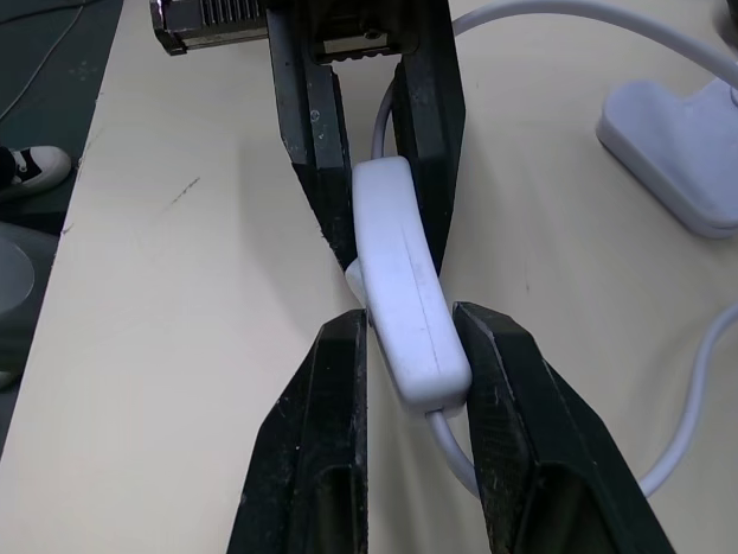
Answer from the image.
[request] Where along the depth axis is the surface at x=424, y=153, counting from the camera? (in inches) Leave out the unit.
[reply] 4.2
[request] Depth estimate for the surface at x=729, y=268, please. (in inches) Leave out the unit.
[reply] 7.0
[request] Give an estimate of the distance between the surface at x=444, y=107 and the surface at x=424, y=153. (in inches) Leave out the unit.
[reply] 0.5
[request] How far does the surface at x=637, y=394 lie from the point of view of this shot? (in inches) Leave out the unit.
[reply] 5.9
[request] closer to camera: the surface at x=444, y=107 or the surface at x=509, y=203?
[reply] surface at x=444, y=107
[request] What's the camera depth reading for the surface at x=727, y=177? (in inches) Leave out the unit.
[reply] 6.9
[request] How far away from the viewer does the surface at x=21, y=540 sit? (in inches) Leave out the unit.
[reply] 5.0
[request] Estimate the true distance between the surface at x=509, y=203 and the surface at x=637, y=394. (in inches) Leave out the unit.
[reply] 3.2
